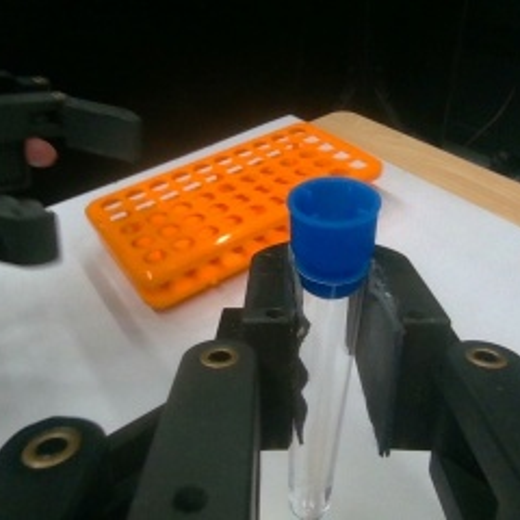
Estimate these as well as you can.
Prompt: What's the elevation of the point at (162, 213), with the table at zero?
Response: about 4.7 cm

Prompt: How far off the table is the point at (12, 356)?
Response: about 0.0 cm

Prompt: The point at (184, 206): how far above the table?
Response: about 4.6 cm

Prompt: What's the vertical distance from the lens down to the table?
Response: about 26.3 cm

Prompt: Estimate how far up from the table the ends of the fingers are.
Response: about 18.5 cm

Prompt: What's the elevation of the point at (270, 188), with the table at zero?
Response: about 4.9 cm

